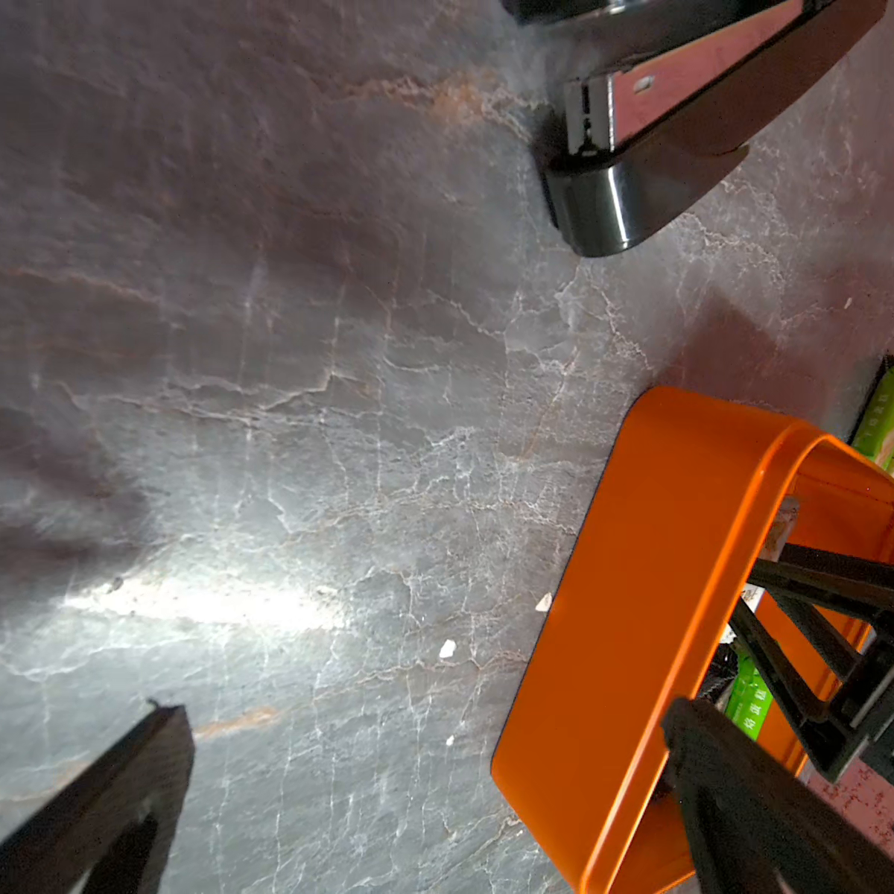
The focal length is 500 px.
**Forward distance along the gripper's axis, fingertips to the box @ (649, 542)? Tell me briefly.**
0.085 m more.

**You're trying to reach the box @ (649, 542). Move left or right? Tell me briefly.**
For the box @ (649, 542), it's right.

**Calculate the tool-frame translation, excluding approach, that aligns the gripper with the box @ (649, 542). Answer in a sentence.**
It's 0.079 m to the right and 0.024 m down in the gripper's frame.

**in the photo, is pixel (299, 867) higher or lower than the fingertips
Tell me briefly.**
In the photo, pixel (299, 867) appears lower than the fingertips.

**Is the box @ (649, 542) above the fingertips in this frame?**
Yes.

